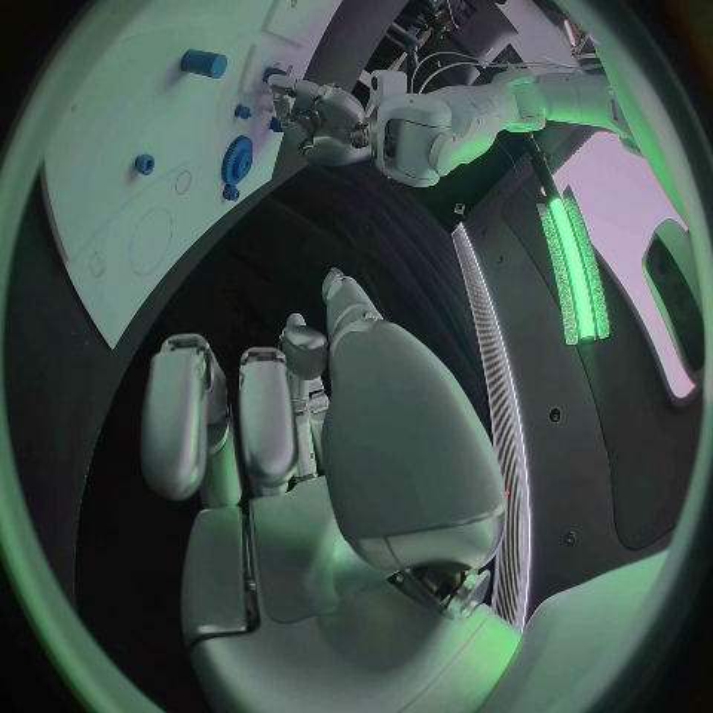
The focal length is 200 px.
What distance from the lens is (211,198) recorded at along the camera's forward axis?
0.211m

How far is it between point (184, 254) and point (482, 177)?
362.8 cm

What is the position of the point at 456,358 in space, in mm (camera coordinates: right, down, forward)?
(658, 11, 1150)

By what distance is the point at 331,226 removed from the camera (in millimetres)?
885

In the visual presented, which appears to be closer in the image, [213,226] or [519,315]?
[213,226]

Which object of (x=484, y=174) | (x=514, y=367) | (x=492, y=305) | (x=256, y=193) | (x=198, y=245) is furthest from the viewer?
(x=484, y=174)

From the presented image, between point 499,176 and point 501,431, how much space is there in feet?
10.032

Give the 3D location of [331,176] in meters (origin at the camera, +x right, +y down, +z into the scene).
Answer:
(-0.128, -0.973, 1.143)

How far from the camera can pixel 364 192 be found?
1342mm

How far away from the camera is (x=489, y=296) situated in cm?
175.2

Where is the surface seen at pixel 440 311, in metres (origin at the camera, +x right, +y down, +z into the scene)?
(0.597, -0.243, 1.252)

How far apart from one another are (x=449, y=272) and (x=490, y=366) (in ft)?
2.767

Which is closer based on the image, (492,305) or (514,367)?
(514,367)

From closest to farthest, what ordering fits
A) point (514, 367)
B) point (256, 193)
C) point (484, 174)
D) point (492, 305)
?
1. point (256, 193)
2. point (514, 367)
3. point (492, 305)
4. point (484, 174)

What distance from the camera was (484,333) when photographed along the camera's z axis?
1612mm

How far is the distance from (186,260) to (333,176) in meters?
1.265

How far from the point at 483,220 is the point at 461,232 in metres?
0.447

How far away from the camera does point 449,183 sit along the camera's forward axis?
2407mm

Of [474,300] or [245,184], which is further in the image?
[474,300]

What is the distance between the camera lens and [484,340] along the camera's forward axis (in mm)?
1579

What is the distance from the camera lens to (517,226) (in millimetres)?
1619

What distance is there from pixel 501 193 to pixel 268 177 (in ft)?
10.588

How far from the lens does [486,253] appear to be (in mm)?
2003
